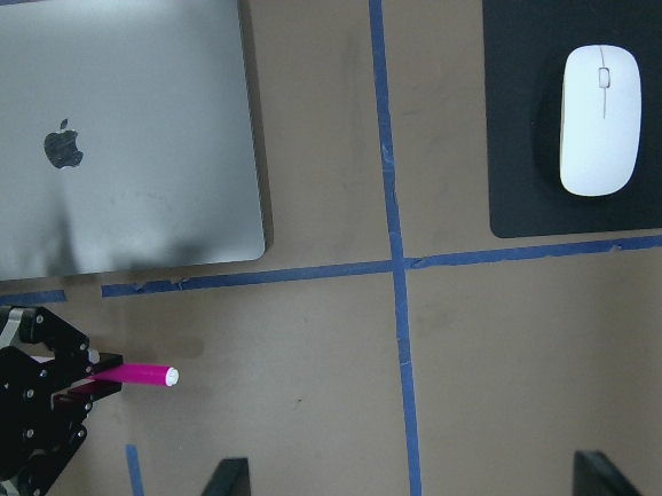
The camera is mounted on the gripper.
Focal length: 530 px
**Question:** Depth to the mouse, please. (Unit: centimeters) Round it.
**Answer:** Roughly 39 centimeters.

**Question:** Q: in the tool frame, how should the end effector translate to align with the mouse in centimeters? Round it.
**Answer:** Right by 16 centimeters / up by 17 centimeters.

